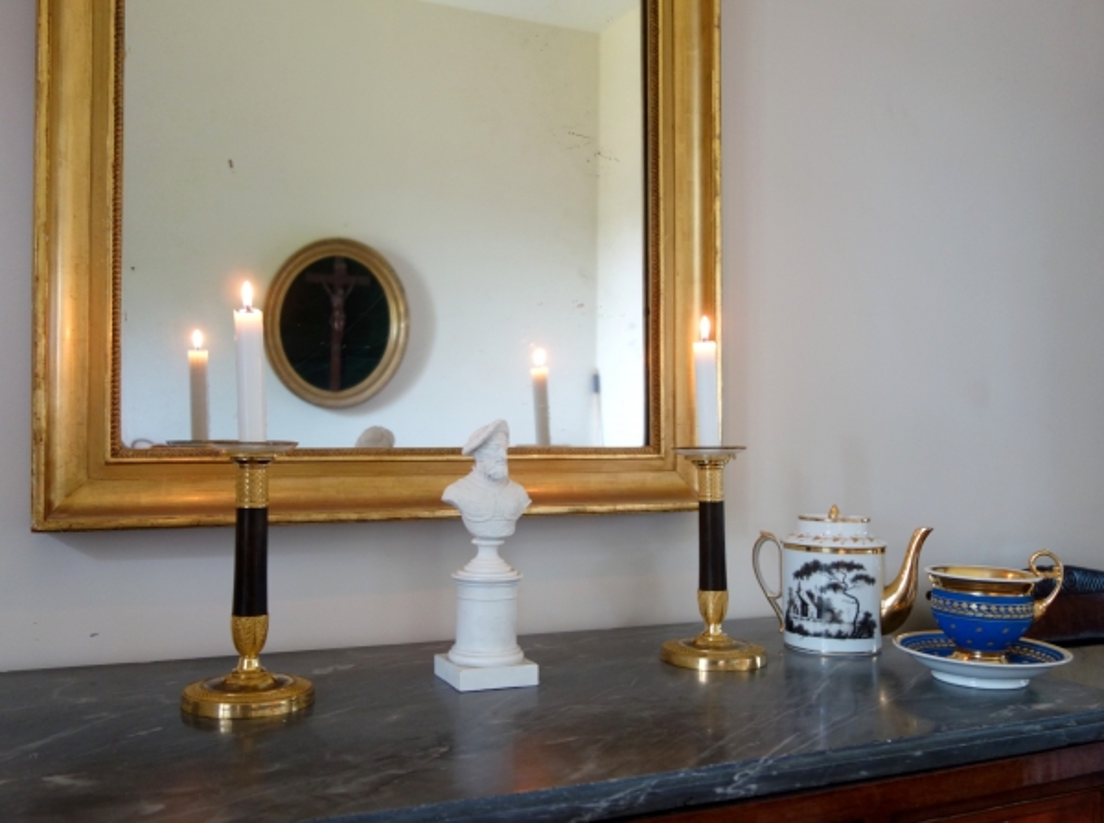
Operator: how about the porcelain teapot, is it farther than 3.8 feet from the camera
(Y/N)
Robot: Y
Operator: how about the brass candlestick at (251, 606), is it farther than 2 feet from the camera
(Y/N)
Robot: Y
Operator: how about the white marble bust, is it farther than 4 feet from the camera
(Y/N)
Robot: Y
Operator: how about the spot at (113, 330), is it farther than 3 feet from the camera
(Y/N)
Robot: Y
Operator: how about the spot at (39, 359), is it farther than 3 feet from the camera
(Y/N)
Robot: Y
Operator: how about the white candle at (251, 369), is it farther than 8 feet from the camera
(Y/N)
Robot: N
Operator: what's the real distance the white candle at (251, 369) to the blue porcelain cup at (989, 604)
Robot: 2.5 feet
